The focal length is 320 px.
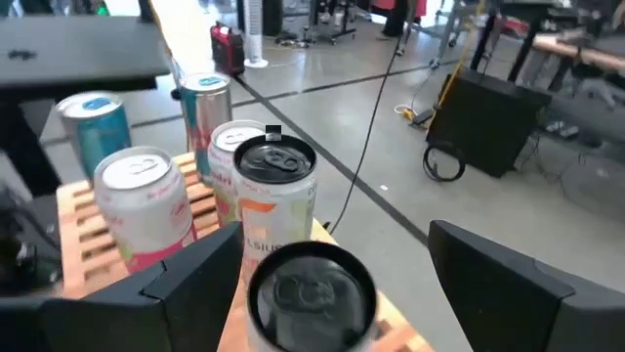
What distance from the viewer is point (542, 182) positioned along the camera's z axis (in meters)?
2.210

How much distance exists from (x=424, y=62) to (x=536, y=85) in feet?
6.384

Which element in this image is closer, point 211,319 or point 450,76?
point 211,319

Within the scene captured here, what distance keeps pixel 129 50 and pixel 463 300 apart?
40.27 inches

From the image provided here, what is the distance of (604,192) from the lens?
216.5 cm

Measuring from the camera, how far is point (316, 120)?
266.7cm

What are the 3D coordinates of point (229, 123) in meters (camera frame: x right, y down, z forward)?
(-0.077, -0.052, 0.307)

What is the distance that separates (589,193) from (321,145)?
6.141 feet

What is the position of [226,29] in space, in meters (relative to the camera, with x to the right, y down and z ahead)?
(-0.854, -1.512, 3.232)

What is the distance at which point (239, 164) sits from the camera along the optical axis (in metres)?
0.202

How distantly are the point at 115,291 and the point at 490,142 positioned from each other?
2450 millimetres

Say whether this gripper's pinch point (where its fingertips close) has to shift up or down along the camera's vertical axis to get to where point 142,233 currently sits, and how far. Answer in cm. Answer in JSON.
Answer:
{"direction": "down", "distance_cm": 2.5}

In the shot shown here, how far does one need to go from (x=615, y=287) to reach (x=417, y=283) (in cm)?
101.7

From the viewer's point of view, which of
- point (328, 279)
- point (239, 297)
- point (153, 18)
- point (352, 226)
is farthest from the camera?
point (352, 226)

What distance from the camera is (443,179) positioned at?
2.098m

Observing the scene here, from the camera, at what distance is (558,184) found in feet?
7.221

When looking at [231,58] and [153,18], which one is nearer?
[153,18]

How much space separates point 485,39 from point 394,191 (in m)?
1.902

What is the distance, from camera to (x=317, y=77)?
11.207 feet

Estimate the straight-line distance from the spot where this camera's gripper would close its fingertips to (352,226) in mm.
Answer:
1680

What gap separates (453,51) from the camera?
4241 mm

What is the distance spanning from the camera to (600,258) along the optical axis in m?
1.707

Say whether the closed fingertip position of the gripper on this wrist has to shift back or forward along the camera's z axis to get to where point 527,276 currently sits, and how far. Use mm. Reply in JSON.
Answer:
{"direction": "back", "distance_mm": 43}

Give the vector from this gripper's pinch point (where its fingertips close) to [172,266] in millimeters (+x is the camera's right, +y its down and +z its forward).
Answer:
(-41, 2, -38)

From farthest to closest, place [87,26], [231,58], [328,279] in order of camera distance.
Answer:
[231,58] → [87,26] → [328,279]

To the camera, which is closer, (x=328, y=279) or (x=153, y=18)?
(x=328, y=279)

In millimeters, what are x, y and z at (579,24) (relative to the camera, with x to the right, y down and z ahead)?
(1970, -1108, 2285)
